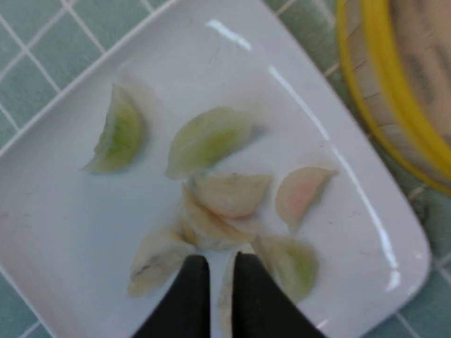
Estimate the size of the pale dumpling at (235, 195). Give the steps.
True size ≈ 4.6 cm
Endpoints: (195, 195), (263, 195)
Apparent size = 263 - 195 = 68 px
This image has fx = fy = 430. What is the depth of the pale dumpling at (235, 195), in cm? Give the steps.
Depth = focal length · true size / apparent size = 430 · 4.6 / 68 = 29.1 cm
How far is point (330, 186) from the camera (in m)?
0.278
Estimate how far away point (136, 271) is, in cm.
28.5
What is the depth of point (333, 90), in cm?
27.4
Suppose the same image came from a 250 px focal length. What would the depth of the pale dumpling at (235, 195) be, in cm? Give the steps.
Depth = focal length · true size / apparent size = 250 · 4.6 / 68 = 16.9 cm
